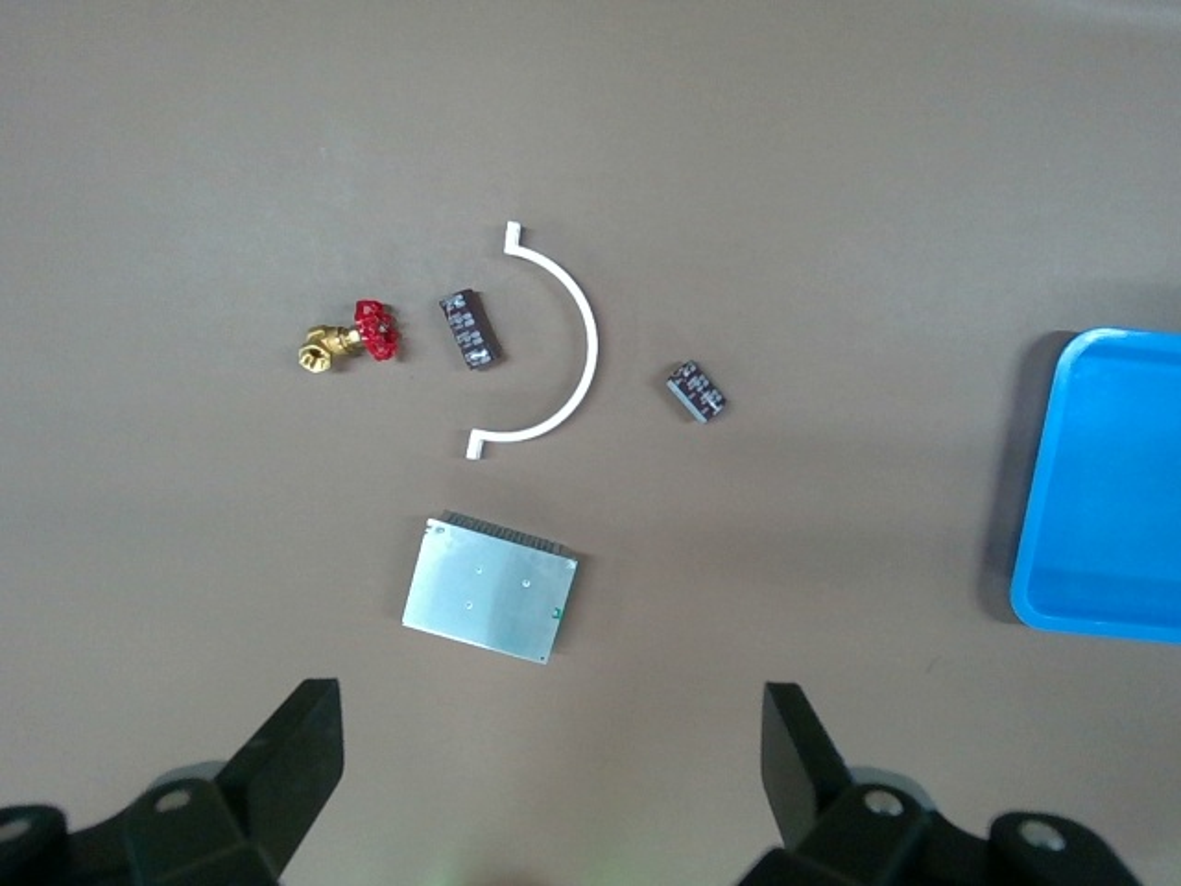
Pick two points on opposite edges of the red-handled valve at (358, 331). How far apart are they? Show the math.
Actual span ≈ 7.4 cm
Edge pixels: (305, 342), (396, 325)
Span in the image = √((396 − 305)² + (342 − 325)²) = 93 px
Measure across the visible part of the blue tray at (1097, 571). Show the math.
Actual span ≈ 26.3 cm
Edge pixels: (1096, 329), (1096, 634)
Span in the image = 634 − 329 = 305 px
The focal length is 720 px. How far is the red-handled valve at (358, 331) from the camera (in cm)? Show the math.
Depth = focal length × actual span / span in the image = 720 × 7.4 / 93 = 57.3 cm
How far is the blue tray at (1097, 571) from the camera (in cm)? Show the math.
Depth = focal length × actual span / span in the image = 720 × 26.3 / 305 = 62.1 cm
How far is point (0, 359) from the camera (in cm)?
60.9
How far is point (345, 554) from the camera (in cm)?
63.9
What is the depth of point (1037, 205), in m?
0.595
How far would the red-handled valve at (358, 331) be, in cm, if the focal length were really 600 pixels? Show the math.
Depth = focal length × actual span / span in the image = 600 × 7.4 / 93 = 47.7 cm
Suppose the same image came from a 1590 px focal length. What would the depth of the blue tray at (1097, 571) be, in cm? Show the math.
Depth = focal length × actual span / span in the image = 1590 × 26.3 / 305 = 137.1 cm
